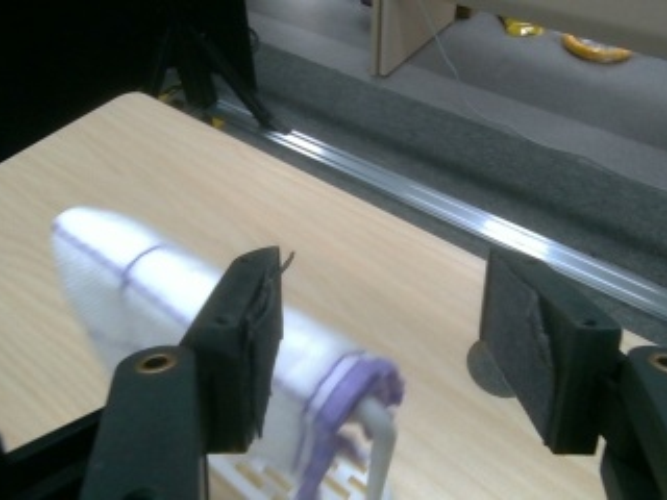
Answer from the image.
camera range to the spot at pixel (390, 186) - 135 centimeters
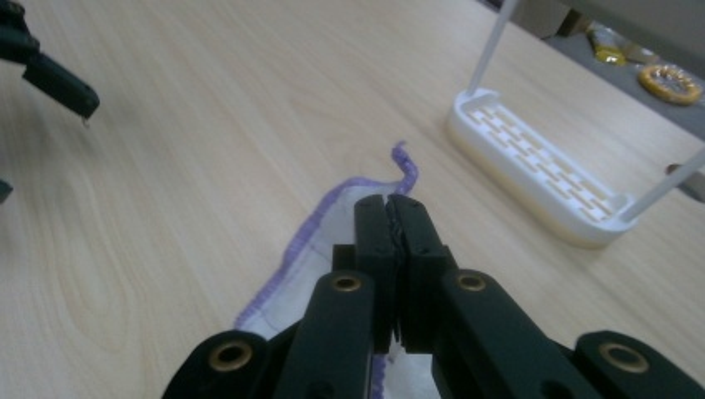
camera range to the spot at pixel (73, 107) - 24 centimeters
